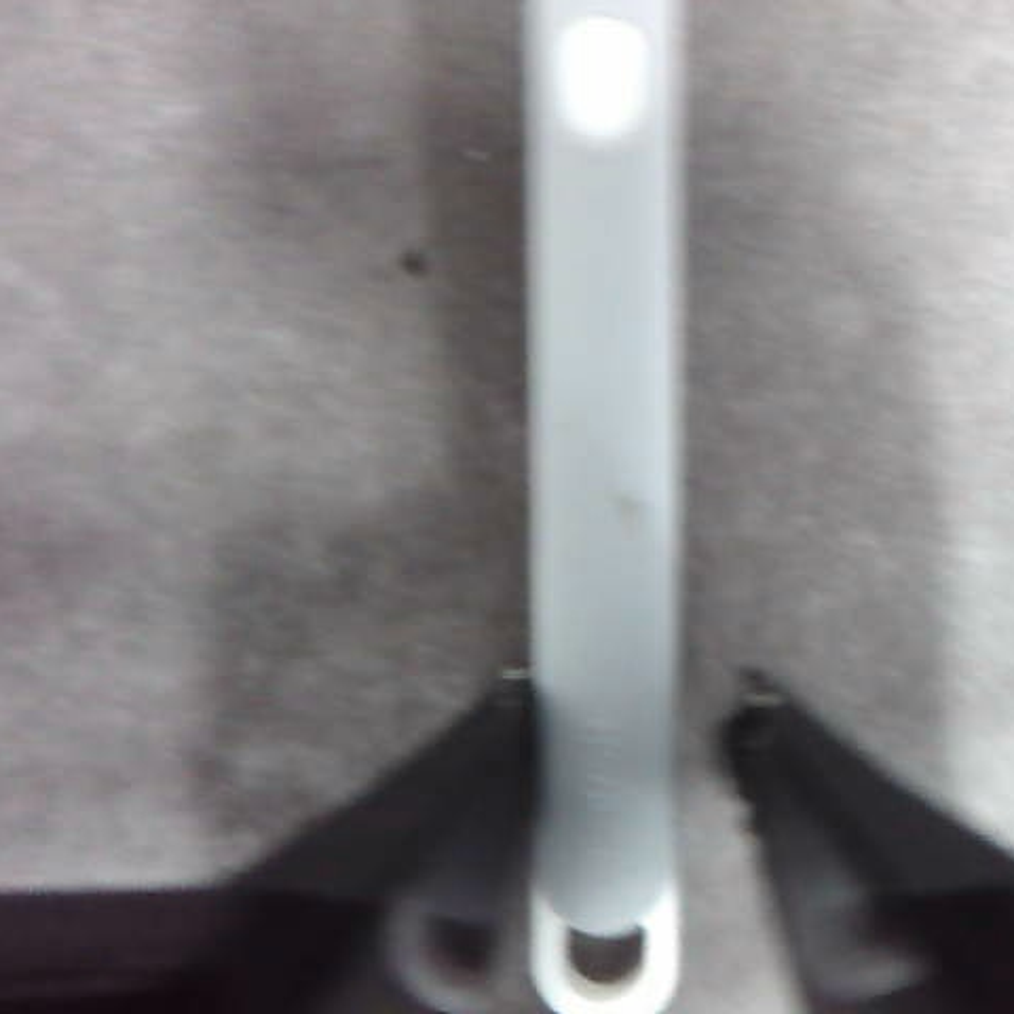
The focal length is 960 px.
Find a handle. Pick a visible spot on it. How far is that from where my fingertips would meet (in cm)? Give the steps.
Where the fingertips would meet: pixel (636, 702), depth: about 13.3 cm
Handle: pixel (603, 425), depth: about 12.2 cm
Forward = object depth - fingertip depth = 12.2 - 13.3 = -1.1 cm
Right of the fingertips: about -0.4 cm
Down from the fingertips: about -3.7 cm
Distance = sqrt(forward^2 + right^2 + down^2) = sqrt((-1.1)^2 + (-0.4)^2 + (-3.7)^2) = 3.9 cm
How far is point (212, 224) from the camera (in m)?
0.14
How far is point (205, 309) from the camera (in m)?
0.13
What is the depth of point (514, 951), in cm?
13.1
